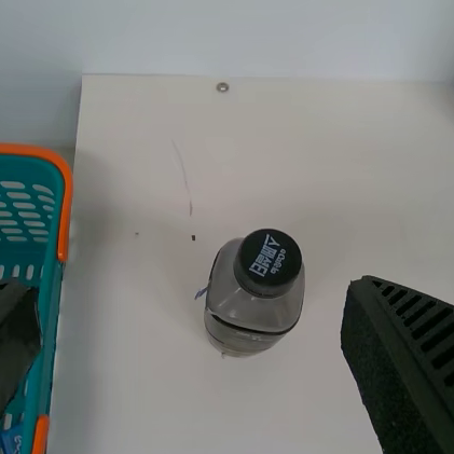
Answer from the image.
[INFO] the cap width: 4 cm.
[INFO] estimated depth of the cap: 25 cm.
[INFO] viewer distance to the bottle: 26 cm.
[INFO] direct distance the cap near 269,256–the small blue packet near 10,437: 38 cm.
